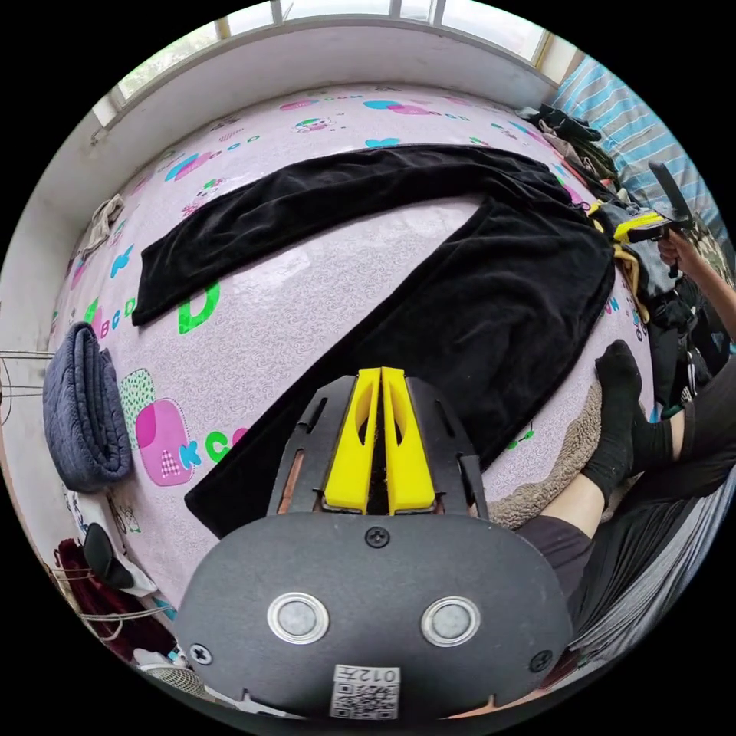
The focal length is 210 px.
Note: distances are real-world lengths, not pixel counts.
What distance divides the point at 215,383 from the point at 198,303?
0.388 feet

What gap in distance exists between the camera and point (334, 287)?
0.235 meters

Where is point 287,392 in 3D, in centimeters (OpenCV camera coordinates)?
(-8.7, 2.1, 21.4)

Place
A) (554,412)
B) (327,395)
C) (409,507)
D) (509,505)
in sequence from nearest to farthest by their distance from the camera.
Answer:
(409,507)
(327,395)
(509,505)
(554,412)

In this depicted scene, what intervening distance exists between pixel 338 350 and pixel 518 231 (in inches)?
13.31

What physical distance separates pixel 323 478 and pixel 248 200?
0.385 meters

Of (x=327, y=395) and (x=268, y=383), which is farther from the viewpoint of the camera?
(x=268, y=383)

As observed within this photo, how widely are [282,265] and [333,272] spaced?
0.068m

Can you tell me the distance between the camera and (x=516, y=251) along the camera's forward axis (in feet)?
0.799

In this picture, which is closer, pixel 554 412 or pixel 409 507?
pixel 409 507

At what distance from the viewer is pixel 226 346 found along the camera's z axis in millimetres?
220

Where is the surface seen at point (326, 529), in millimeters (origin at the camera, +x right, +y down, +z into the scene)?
(-12, 42, 48)

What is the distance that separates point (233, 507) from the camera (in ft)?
0.631

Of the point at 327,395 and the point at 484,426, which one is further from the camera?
the point at 484,426

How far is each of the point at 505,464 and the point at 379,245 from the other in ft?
1.023

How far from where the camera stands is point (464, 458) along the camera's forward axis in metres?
0.073

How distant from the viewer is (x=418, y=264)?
244 millimetres

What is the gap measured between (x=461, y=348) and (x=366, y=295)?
0.123m

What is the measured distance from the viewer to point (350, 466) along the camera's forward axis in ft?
0.235

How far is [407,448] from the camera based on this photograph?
78 mm

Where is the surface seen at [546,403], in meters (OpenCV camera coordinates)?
(0.230, 0.040, 0.223)

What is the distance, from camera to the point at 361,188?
23.7 cm

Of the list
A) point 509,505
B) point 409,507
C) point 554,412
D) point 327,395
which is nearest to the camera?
point 409,507
